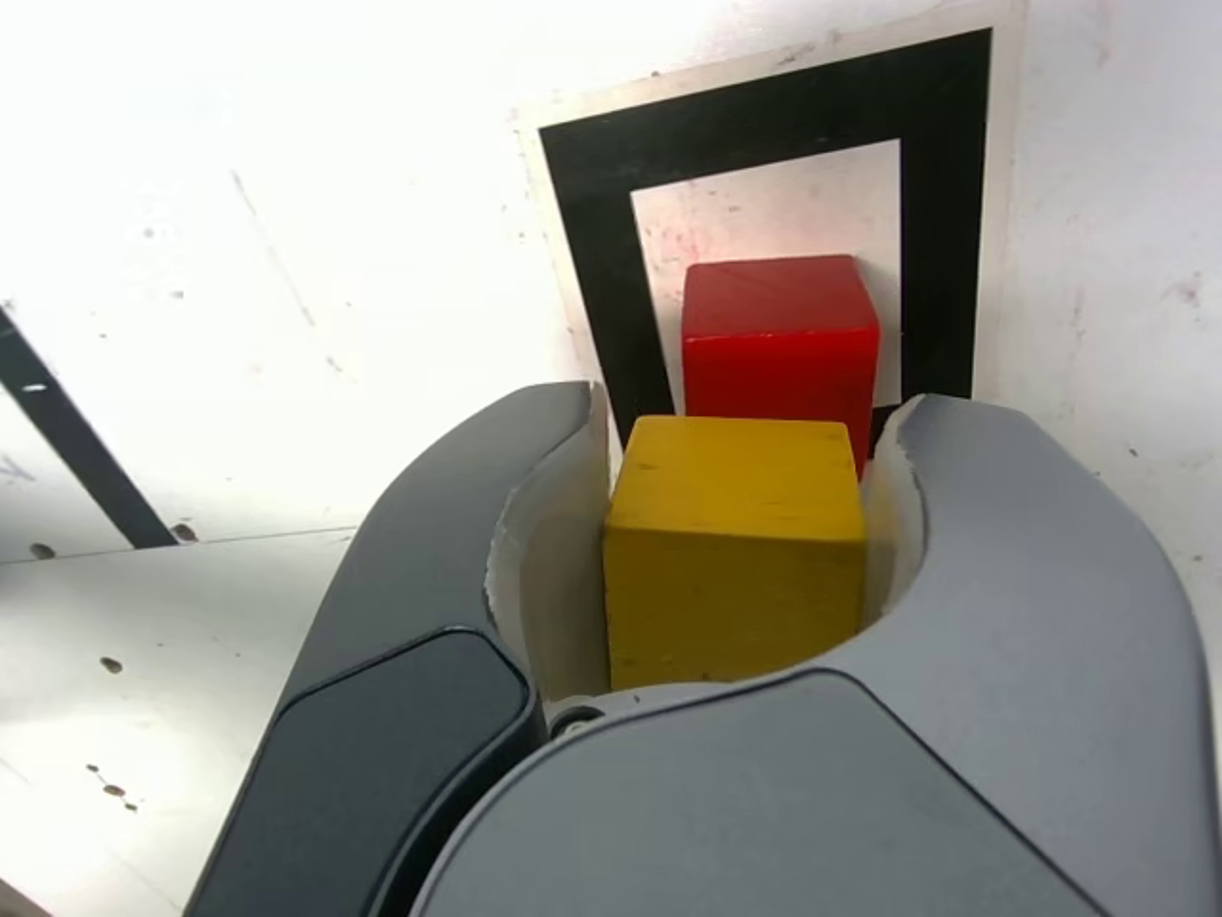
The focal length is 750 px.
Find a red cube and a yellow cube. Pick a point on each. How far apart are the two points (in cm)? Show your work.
Red cube: pixel (779, 341), depth ~ 15.4 cm
Yellow cube: pixel (732, 545), depth ~ 11.1 cm
Difference in the image plane ~ 4.1 cm
Depth difference = 15.4 - 11.1 = 4.3 cm
Total distance = sqrt(difference in the image plane**2 + depth difference**2) = sqrt(4.1**2 + 4.3**2) = 5.9 cm
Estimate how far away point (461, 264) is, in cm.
19.4
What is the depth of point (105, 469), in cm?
25.0
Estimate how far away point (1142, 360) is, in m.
0.188
